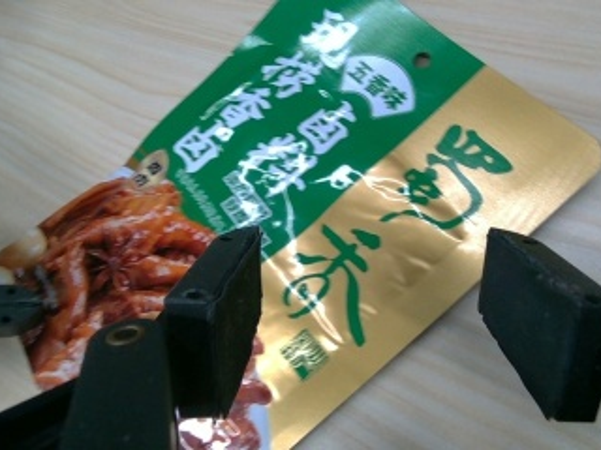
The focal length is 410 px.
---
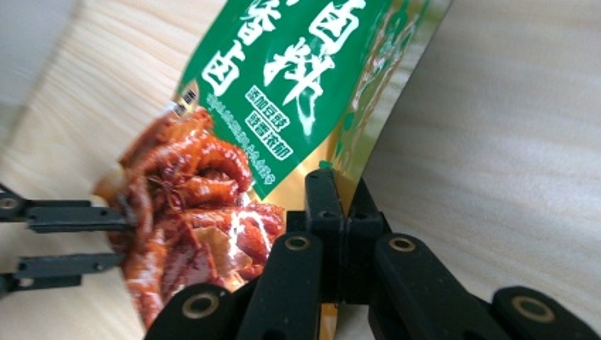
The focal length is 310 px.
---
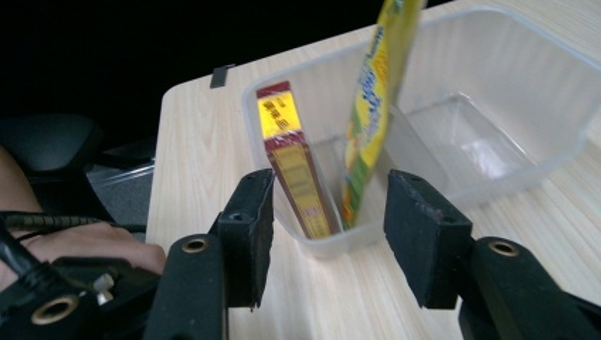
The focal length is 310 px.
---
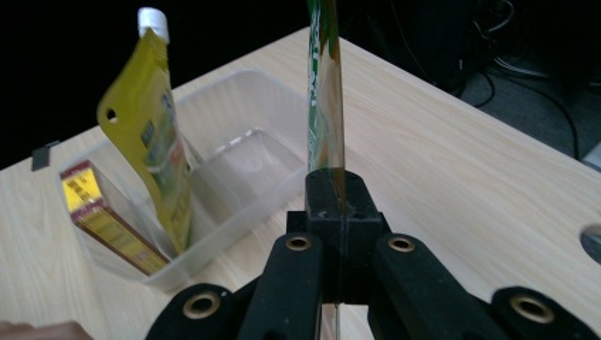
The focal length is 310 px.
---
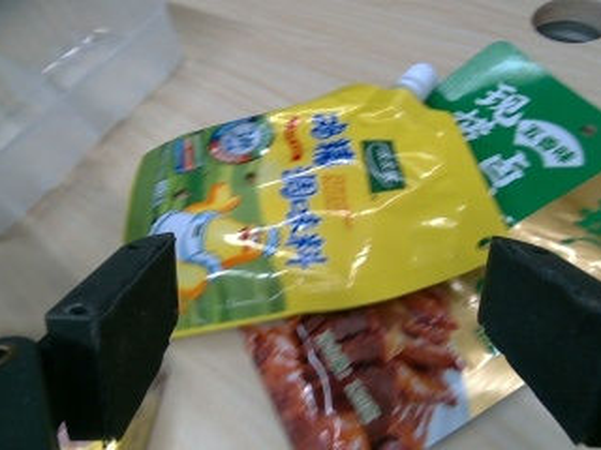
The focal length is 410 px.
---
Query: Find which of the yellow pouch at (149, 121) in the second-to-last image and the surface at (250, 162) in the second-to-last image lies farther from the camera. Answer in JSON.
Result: {"value": "surface at (250, 162) in the second-to-last image"}
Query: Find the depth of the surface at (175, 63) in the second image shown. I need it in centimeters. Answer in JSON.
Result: {"value_cm": 19.1}
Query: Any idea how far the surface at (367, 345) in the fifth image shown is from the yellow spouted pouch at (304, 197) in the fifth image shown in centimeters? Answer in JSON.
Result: {"value_cm": 8.1}
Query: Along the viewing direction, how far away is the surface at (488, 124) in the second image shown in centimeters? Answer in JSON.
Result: {"value_cm": 11.1}
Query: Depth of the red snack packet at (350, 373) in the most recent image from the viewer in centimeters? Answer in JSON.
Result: {"value_cm": 18.1}
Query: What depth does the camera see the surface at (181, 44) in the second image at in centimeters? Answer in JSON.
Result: {"value_cm": 19.4}
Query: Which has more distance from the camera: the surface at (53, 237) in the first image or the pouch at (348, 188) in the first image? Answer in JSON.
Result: {"value": "surface at (53, 237) in the first image"}
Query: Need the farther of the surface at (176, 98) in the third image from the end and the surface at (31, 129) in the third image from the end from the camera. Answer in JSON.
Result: {"value": "surface at (176, 98) in the third image from the end"}
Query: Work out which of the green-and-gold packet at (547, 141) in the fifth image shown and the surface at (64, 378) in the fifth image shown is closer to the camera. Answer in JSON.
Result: {"value": "surface at (64, 378) in the fifth image shown"}
